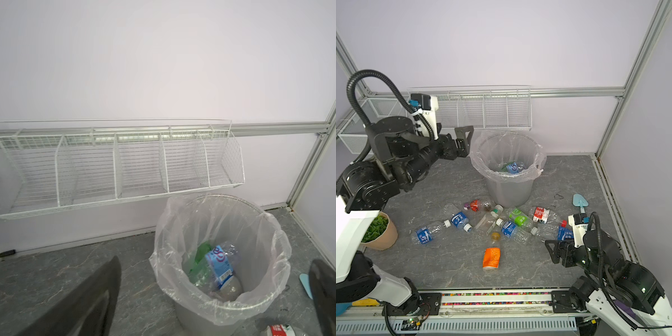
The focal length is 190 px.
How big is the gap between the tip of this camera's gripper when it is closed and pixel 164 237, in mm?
325

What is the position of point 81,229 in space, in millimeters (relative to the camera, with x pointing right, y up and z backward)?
(-286, -200, -745)

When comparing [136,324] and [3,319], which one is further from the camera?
[3,319]

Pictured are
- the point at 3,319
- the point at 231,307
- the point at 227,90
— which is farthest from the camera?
the point at 3,319

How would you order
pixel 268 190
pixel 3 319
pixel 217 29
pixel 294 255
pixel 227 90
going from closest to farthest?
pixel 217 29 < pixel 227 90 < pixel 3 319 < pixel 294 255 < pixel 268 190

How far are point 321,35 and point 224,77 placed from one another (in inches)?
12.41

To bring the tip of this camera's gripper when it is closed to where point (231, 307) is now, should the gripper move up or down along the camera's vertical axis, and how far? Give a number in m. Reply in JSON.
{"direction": "down", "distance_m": 0.166}

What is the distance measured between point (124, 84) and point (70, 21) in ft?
0.451

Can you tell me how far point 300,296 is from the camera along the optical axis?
0.539m

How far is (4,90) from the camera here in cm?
47.8

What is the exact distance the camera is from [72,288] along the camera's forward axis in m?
0.632

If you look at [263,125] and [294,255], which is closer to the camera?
[263,125]

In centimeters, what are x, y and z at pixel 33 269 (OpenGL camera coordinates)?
(-39.5, -29.0, -68.8)

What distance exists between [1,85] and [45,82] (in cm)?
7.7

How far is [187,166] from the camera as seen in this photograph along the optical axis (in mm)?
655

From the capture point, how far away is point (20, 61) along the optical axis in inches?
17.80

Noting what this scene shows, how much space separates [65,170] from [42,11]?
0.341 meters

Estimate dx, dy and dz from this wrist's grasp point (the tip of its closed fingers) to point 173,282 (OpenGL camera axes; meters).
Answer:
(-0.007, -0.146, -0.261)

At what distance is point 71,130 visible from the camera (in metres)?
0.537

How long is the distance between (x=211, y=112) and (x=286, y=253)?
15.81 inches

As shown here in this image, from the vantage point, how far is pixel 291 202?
848mm

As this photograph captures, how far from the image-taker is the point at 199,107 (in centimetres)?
54.3

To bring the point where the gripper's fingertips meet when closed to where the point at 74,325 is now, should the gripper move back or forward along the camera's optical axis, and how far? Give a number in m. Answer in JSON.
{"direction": "back", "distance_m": 0.017}

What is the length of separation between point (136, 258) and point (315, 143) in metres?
0.816

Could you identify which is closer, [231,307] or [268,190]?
[231,307]

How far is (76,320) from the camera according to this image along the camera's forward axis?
76 mm

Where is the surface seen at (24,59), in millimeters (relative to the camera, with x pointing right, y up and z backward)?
(-276, 204, -450)
